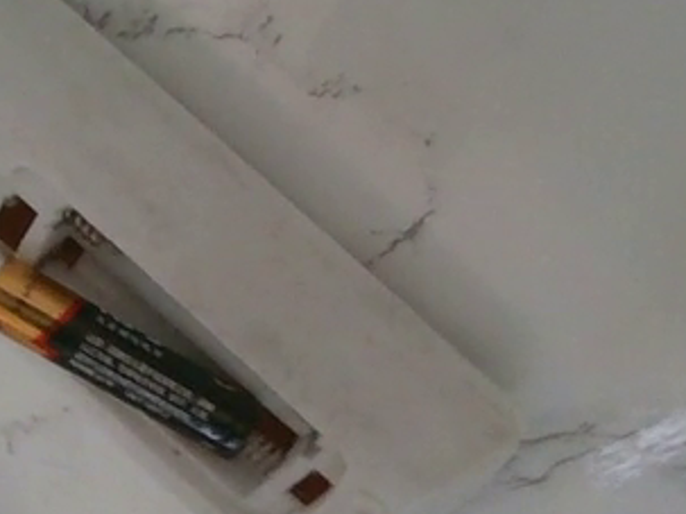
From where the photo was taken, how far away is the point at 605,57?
10.7 cm

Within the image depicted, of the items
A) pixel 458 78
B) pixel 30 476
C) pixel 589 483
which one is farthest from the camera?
pixel 30 476

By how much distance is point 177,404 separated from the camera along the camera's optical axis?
0.410 ft

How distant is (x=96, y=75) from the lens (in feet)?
0.381

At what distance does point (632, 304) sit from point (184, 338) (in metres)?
0.061

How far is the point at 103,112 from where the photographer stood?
11.4cm

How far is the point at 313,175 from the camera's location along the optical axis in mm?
126

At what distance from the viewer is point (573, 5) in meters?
0.106

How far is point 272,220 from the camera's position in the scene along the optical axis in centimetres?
11.8

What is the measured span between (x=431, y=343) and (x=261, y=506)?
0.036m

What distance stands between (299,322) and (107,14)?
0.169 feet

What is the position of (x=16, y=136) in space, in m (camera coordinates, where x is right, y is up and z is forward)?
(-0.042, 0.016, 0.113)

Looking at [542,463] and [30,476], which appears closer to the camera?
[542,463]

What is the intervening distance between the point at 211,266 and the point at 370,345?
0.023 meters

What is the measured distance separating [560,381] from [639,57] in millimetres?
46

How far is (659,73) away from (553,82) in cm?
1.2

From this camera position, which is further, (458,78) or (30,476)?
(30,476)

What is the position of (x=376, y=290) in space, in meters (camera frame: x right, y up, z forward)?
(0.004, -0.005, 0.122)

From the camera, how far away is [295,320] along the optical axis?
11.4cm

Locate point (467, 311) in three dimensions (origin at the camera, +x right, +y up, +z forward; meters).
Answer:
(0.017, -0.008, 0.127)

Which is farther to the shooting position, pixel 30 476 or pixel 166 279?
pixel 30 476

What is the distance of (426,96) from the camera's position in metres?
0.115

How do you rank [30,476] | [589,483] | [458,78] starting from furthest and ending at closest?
[30,476] → [589,483] → [458,78]
